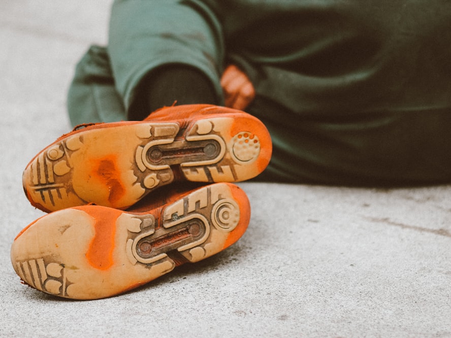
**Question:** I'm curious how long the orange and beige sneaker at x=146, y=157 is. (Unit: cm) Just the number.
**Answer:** 28.0

